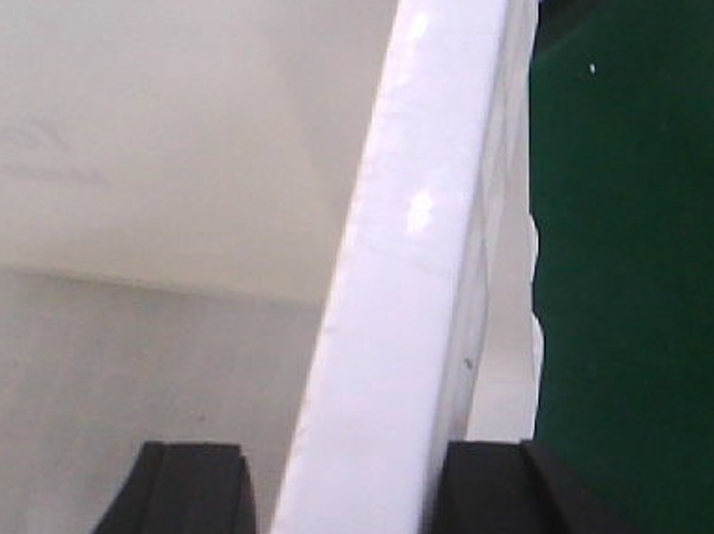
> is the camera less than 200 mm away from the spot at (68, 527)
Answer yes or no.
No.
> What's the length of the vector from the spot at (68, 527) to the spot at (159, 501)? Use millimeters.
~261 mm.
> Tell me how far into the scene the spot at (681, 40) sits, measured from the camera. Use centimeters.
~46.0 cm.
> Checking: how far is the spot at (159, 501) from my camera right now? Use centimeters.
~9.0 cm.
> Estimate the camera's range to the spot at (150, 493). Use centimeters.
~9.2 cm.
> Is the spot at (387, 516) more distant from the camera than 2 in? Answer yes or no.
Yes.
